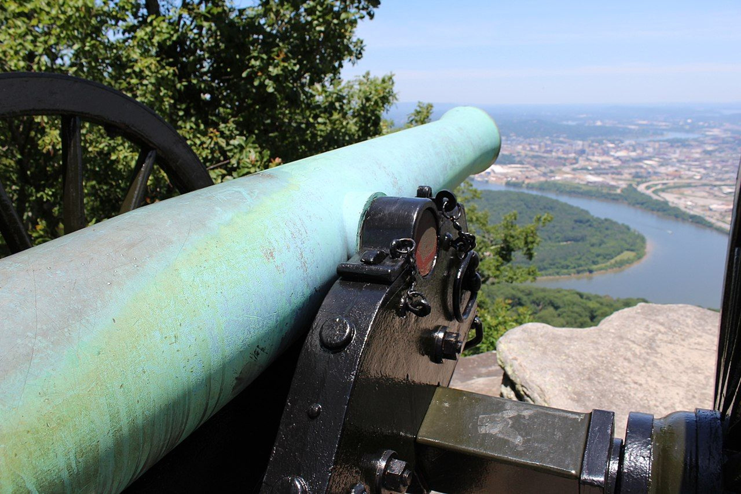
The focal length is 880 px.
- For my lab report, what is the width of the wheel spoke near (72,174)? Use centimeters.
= 5.4
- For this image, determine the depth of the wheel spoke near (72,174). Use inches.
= 106.4
